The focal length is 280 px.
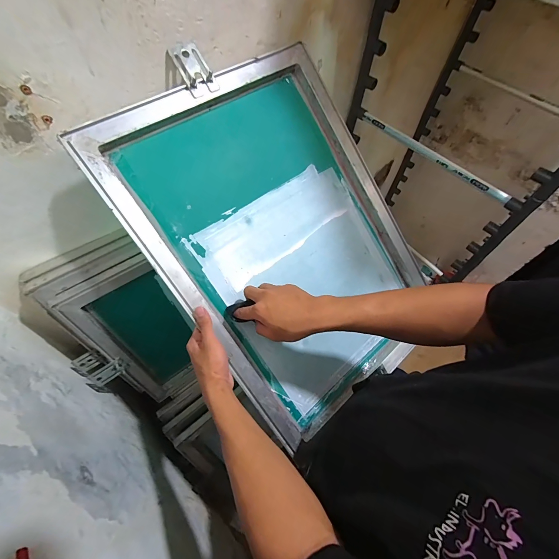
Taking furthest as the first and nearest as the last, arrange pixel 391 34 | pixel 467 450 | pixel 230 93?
pixel 391 34 → pixel 230 93 → pixel 467 450

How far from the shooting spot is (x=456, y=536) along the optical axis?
181mm

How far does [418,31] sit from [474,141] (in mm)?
502

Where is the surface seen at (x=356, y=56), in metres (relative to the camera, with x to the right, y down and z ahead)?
(0.188, -0.546, 0.688)

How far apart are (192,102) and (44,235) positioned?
0.37 metres

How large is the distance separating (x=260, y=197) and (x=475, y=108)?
1079 mm

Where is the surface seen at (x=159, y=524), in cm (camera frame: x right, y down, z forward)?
(-24.6, 50.3, 57.5)

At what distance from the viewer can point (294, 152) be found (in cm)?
58.0

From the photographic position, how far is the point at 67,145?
39.9cm

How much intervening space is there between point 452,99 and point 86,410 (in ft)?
5.05

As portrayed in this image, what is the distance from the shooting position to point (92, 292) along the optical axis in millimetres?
578

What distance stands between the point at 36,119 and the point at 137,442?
0.75 m

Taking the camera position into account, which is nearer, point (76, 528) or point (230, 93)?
point (76, 528)

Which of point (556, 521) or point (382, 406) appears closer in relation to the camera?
point (556, 521)

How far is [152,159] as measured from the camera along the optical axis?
452 millimetres

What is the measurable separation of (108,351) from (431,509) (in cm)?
69.8

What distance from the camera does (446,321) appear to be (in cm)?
36.0

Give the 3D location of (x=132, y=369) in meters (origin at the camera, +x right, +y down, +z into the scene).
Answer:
(-0.387, 0.235, 0.737)

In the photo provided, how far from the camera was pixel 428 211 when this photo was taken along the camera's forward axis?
56.58 inches

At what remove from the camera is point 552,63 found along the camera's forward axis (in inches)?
35.74

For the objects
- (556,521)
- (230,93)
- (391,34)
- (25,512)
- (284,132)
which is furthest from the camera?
(391,34)

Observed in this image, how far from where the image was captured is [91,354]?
681mm
